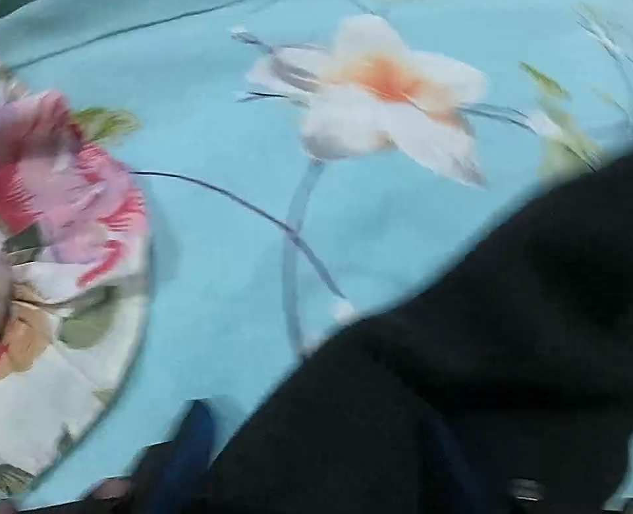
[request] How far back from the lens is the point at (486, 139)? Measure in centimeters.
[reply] Measured from the camera, the point at (486, 139) is 17.0 cm away.
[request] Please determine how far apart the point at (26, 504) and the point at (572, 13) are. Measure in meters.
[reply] In the real scene, the point at (26, 504) and the point at (572, 13) are separated by 0.432 m, point to point.
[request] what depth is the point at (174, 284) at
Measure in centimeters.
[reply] The point at (174, 284) lies at roughly 12.7 cm from the camera.
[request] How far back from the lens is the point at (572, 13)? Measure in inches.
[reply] The distance between the lens and the point at (572, 13) is 9.3 in.
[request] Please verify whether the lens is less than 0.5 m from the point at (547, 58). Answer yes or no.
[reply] yes
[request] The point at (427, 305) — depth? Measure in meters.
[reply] In camera coordinates, the point at (427, 305) has a depth of 0.127 m.
